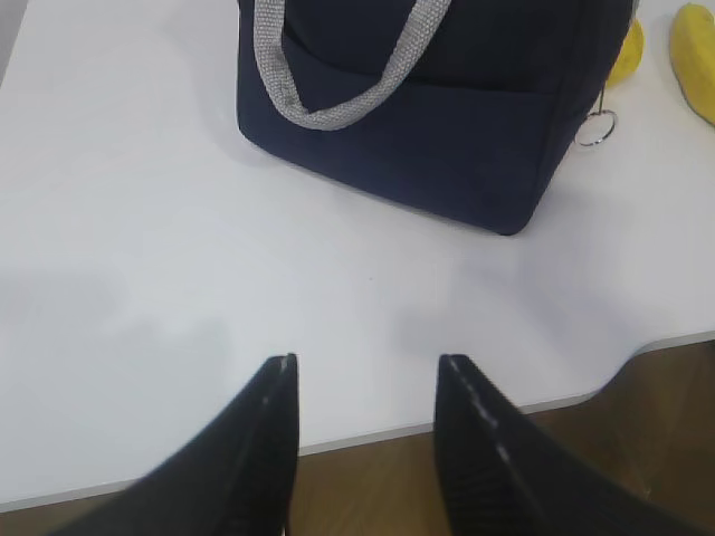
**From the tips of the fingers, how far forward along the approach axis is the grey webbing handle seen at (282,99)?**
Approximately 19.5 cm.

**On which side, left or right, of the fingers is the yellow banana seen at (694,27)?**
Right, I think.

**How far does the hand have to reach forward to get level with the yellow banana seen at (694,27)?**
Roughly 36.1 cm ahead of the tips.

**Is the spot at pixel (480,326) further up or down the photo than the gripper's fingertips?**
The spot at pixel (480,326) is further up in the photo.

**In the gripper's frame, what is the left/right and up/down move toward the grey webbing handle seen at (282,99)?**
Move 4.3 cm left and 4.6 cm up.

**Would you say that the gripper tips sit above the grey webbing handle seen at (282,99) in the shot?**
No.

